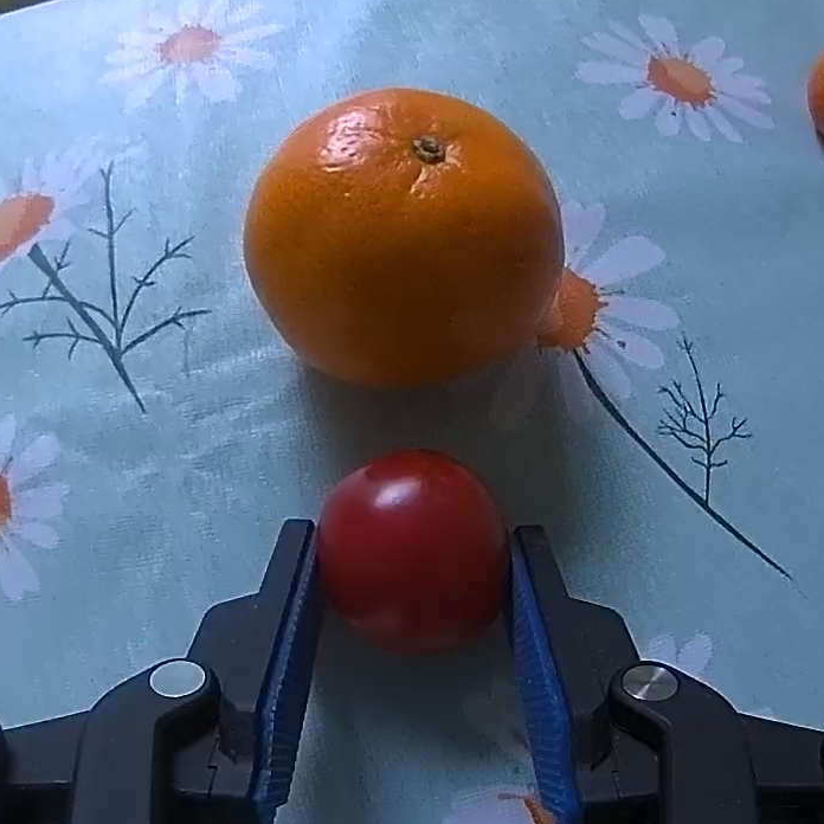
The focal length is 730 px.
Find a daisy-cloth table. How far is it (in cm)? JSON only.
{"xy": [208, 26], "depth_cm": 20.0}
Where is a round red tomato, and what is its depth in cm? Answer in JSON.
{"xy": [412, 549], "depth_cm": 10.3}
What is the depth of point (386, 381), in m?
0.13
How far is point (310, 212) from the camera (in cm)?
11.5
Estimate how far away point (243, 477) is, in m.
0.14
